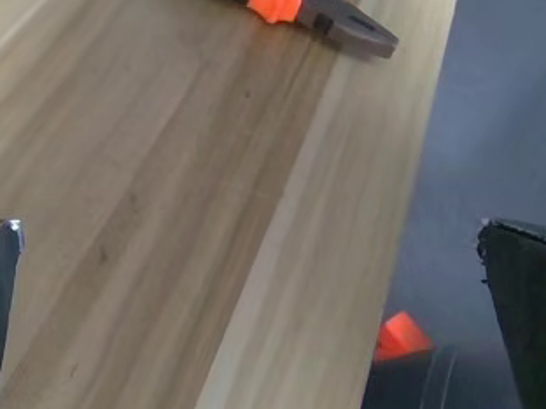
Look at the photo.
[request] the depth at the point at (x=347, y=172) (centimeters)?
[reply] 34.4
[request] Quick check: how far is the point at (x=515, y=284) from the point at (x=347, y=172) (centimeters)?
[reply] 24.6
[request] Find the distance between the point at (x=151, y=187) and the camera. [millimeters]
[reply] 298
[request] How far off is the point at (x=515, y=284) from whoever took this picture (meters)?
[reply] 0.099
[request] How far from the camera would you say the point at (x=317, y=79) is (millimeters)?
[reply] 376
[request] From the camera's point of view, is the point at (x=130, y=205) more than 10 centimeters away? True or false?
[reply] true
